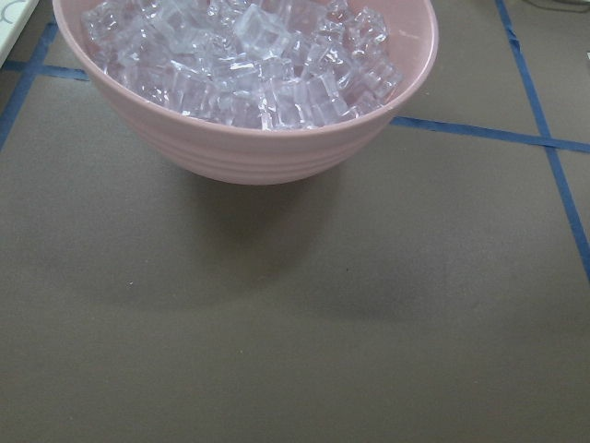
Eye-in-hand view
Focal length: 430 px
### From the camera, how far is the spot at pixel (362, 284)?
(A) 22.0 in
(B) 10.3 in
(B) 10.3 in

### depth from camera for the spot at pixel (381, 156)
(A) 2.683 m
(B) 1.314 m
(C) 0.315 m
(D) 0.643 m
(C) 0.315 m

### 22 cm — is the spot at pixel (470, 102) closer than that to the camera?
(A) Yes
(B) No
(B) No

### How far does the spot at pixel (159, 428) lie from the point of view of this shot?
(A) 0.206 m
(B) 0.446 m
(A) 0.206 m

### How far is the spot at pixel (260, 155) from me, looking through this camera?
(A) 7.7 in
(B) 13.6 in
(A) 7.7 in

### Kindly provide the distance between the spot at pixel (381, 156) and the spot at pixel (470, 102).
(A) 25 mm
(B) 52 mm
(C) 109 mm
(C) 109 mm

